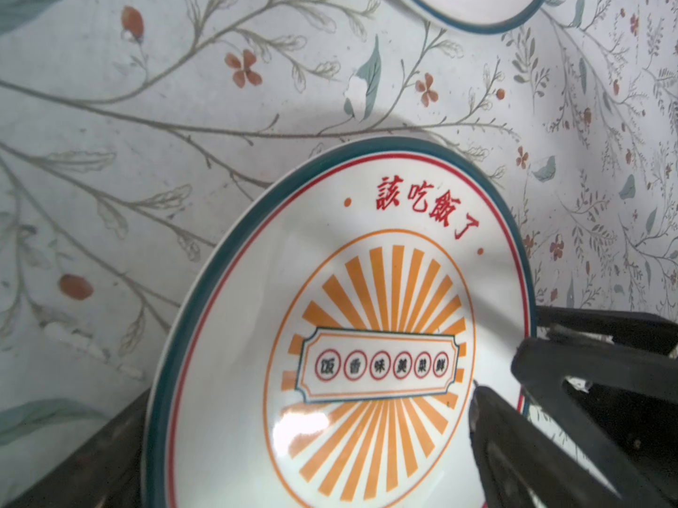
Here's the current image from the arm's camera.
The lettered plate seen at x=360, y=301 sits 0.038 meters from the gripper's fingertips.
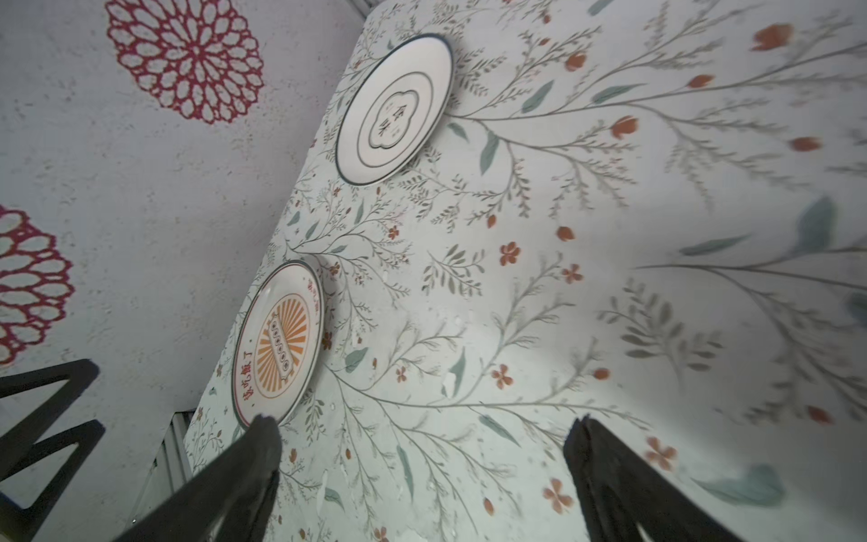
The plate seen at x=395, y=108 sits 0.348 meters from the gripper's fingertips.
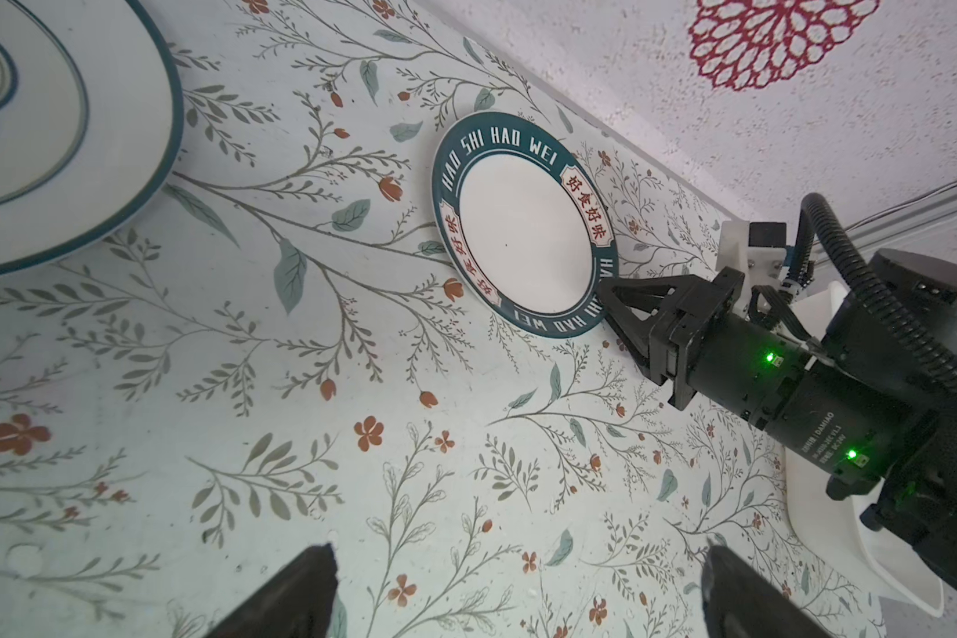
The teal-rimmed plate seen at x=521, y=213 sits 0.263 meters from the gripper's fingertips.
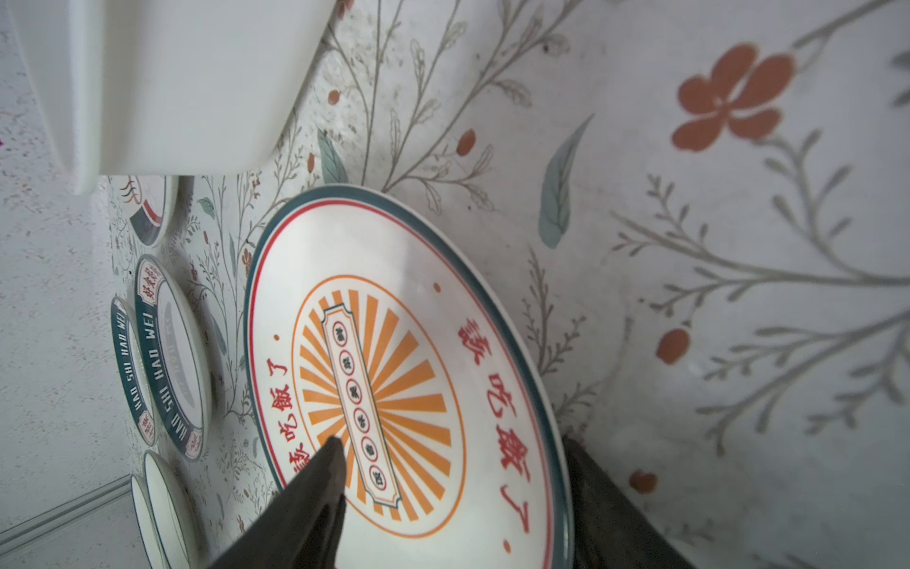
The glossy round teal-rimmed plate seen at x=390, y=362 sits 0.045 meters from the gripper's fingertips.
